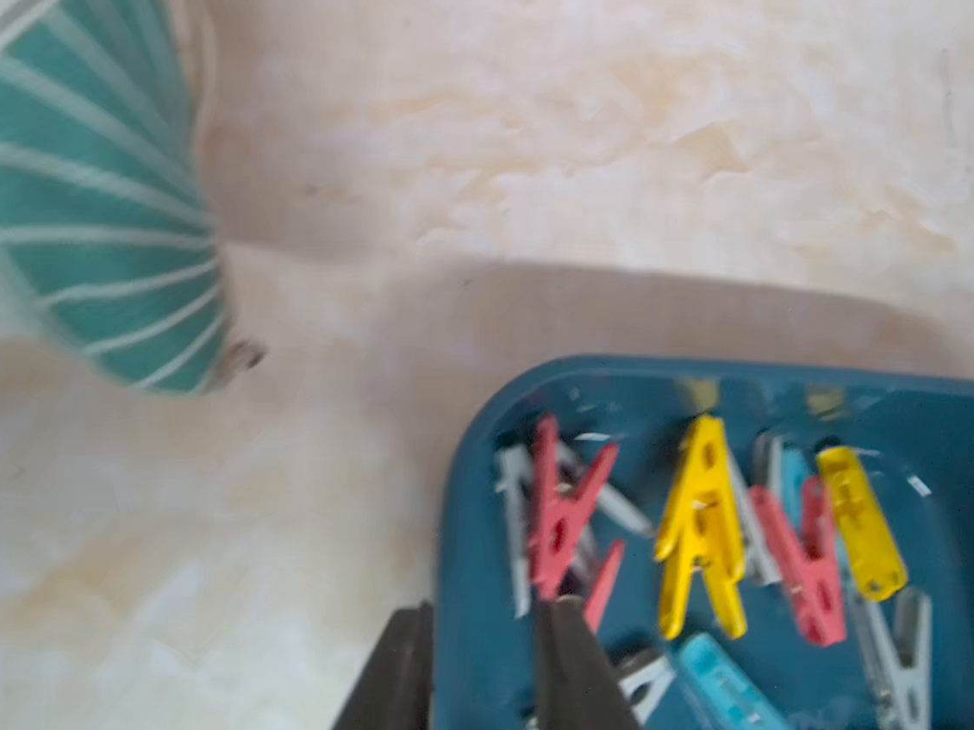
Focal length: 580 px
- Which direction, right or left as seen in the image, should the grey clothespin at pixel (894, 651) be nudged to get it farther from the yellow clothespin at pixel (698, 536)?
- Right
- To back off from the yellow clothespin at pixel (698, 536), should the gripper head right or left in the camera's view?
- Left
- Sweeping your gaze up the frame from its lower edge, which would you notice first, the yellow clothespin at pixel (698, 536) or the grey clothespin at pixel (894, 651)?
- The grey clothespin
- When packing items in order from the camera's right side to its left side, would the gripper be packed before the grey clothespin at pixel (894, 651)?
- No
